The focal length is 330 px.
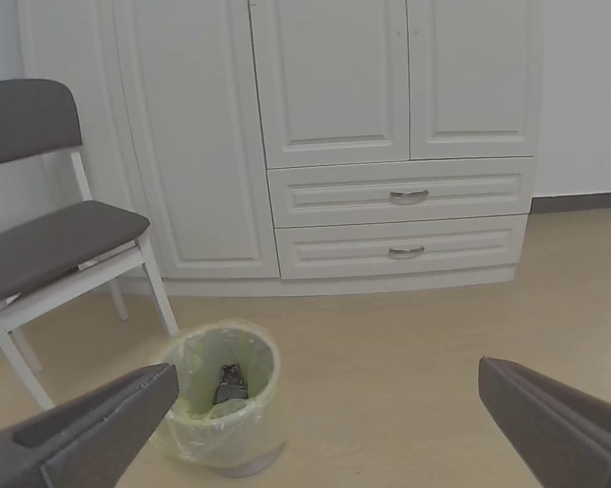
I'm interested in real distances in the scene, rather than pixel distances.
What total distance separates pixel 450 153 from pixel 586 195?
1240 mm

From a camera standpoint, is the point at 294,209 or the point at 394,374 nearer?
the point at 394,374

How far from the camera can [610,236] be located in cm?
118.2

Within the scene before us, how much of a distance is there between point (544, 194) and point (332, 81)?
134.1 centimetres

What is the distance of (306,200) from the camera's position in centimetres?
93.3

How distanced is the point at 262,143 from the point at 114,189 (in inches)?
20.57

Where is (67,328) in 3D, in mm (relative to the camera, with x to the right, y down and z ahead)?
(-836, 316, 1008)

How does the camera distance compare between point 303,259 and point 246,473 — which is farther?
point 303,259

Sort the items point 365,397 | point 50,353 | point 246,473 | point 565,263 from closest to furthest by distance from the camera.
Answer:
point 246,473 < point 365,397 < point 50,353 < point 565,263

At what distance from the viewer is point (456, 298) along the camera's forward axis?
3.293 ft

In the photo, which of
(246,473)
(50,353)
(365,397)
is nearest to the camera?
(246,473)

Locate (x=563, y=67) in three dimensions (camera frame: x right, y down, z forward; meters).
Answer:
(1.199, -0.785, 1.119)

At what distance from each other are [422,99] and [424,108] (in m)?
0.025

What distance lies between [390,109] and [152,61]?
66.9cm

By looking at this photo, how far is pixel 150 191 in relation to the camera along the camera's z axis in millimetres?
957

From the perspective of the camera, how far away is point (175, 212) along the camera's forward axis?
3.238 feet

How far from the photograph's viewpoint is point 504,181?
0.863m

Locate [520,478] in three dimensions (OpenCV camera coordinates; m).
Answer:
(0.405, 0.467, 0.492)

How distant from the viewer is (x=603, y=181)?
4.427ft

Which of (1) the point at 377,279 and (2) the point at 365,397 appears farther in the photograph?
(1) the point at 377,279

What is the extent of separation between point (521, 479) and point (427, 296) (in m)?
0.617

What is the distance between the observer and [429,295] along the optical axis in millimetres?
1040

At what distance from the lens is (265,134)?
2.797 feet
